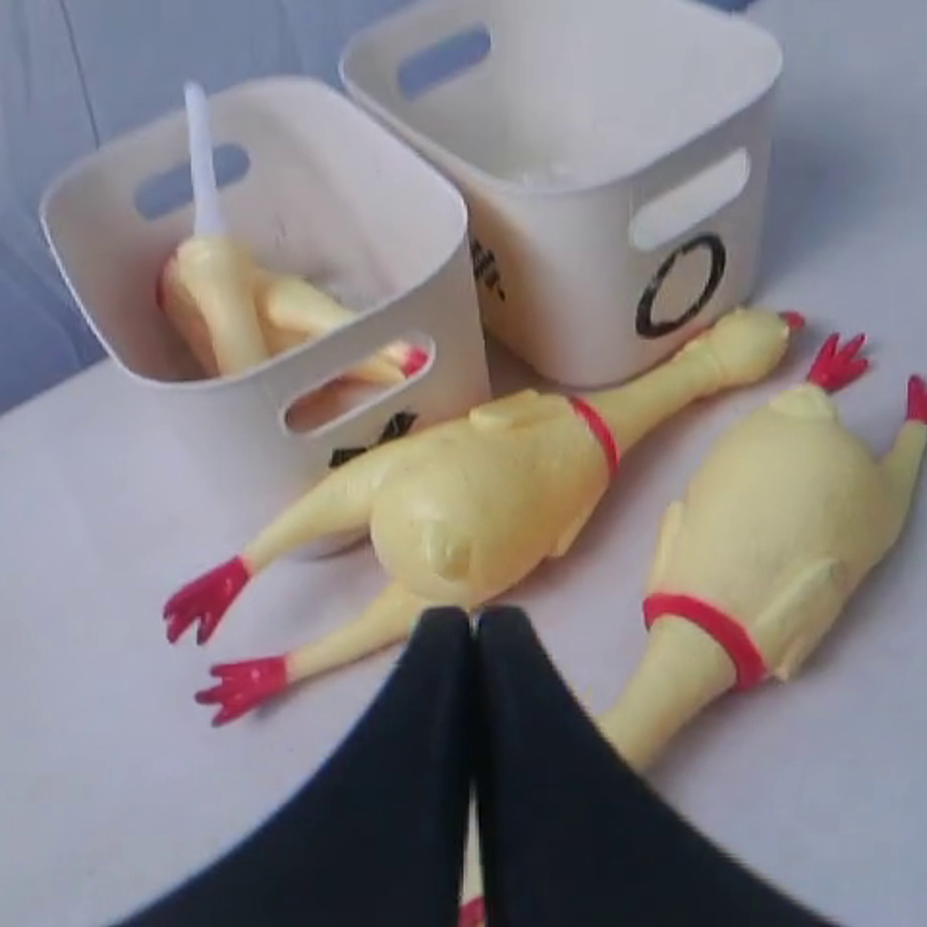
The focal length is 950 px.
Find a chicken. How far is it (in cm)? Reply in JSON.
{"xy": [479, 497], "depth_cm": 42.3}
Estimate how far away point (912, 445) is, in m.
0.479
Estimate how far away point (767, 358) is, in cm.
51.9
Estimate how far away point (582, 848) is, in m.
0.068
